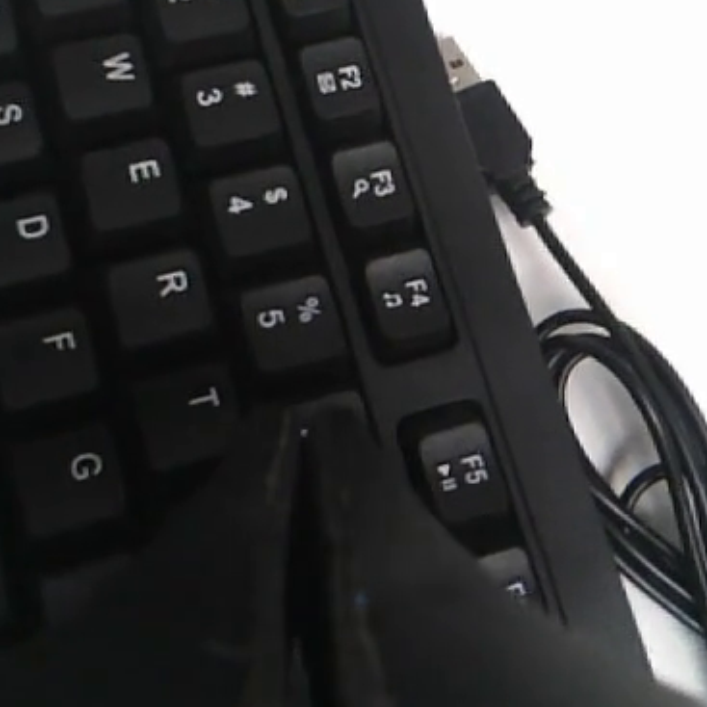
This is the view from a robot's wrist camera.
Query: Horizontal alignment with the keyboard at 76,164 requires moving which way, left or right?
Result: left
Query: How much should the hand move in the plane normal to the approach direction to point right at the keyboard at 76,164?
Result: 35 millimeters left, 35 millimeters up
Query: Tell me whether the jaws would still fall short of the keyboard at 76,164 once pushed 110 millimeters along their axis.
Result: no
